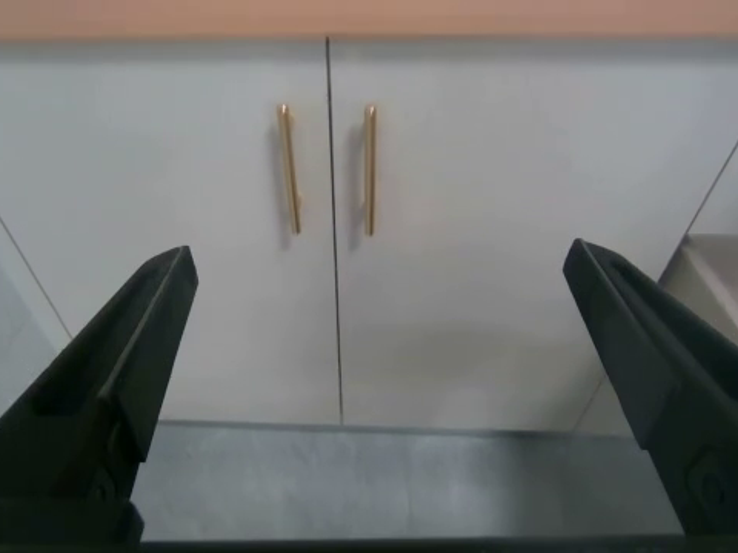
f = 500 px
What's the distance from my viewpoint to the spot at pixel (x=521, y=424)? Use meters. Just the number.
0.865
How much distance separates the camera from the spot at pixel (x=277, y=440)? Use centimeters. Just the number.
90.9
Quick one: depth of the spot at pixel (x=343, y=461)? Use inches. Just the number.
35.0
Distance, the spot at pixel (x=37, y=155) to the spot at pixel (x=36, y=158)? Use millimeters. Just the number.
5
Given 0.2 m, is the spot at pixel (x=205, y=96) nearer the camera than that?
No.
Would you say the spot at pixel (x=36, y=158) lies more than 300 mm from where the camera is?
Yes.
